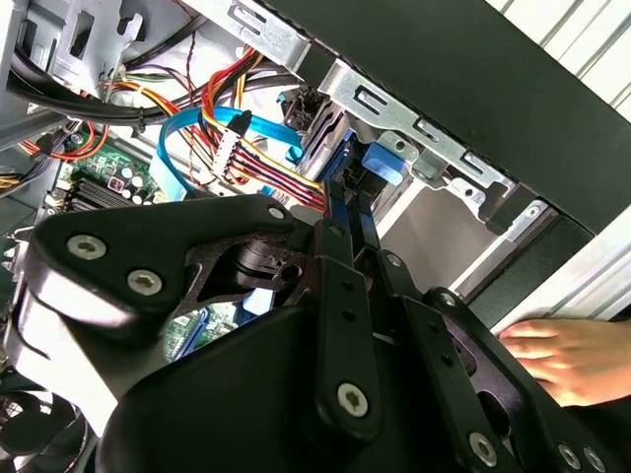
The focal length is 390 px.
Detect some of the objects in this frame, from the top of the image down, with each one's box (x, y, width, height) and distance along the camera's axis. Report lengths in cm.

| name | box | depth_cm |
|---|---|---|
| black cable | [124, 15, 84, 55] | 26.3 |
| black cable | [7, 49, 290, 78] | 18.7 |
| black cable | [247, 59, 41, 17] | 21.9 |
| blue flat cable | [152, 107, 151, 93] | 12.9 |
| green circuit board | [68, 135, 91, 61] | 30.5 |
| black heat sink | [65, 175, 68, 37] | 31.1 |
| green circuit board | [164, 304, 73, 58] | 37.9 |
| blue flat cable | [175, 308, 35, 52] | 39.2 |
| black computer fan | [0, 369, 89, 104] | 31.9 |

